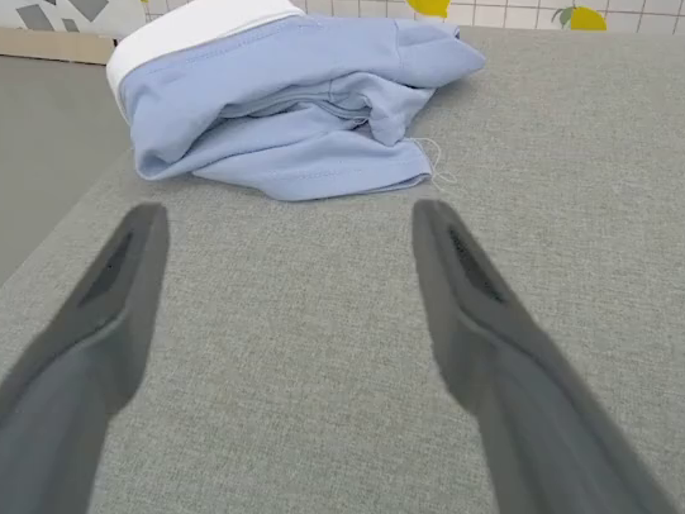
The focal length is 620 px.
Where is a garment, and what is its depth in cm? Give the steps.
Location: (275, 109)
Edge pixels: (123, 107), (422, 107)
Apparent size = 422 - 123 = 299 px
Actual size ≈ 19.0 cm
Depth = focal length × actual size / apparent size = 620 × 19.0 / 299 = 39.4 cm
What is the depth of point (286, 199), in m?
0.368
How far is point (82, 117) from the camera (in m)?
1.269
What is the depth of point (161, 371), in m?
0.294
